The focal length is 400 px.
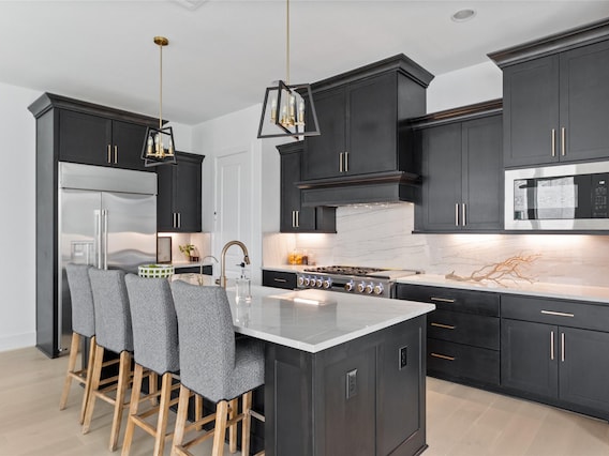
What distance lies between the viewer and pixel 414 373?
2.31m

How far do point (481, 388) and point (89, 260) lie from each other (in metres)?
4.28

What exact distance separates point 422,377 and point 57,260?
13.1 ft

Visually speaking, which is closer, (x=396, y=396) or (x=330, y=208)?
(x=396, y=396)

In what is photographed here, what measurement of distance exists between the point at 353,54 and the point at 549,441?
345 cm

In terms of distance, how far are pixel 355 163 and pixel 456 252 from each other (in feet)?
4.45

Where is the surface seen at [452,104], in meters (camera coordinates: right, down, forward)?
(1.51, -1.26, 4.01)

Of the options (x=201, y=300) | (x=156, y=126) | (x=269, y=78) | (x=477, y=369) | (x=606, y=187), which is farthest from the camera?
(x=156, y=126)

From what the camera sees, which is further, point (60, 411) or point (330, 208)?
point (330, 208)

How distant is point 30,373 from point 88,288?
1734 millimetres

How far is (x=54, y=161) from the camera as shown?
4.42m

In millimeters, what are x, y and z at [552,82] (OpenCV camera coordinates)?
(1876, -1098, 2952)

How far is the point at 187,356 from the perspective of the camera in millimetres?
2002

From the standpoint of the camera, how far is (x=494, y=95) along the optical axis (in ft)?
12.3

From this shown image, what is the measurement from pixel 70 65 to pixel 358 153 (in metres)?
3.02

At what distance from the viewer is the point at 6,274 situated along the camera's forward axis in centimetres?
460

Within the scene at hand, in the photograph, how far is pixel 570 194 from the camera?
2.90 metres

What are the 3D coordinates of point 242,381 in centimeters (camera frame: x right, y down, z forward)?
(-29, 73, 191)

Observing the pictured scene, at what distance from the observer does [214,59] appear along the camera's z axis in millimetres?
3897

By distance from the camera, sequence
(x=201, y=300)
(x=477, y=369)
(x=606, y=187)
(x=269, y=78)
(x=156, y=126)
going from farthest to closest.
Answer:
1. (x=156, y=126)
2. (x=269, y=78)
3. (x=477, y=369)
4. (x=606, y=187)
5. (x=201, y=300)

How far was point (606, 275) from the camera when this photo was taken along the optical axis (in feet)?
10.3

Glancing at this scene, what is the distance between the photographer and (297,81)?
448 centimetres

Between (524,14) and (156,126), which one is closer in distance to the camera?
(524,14)
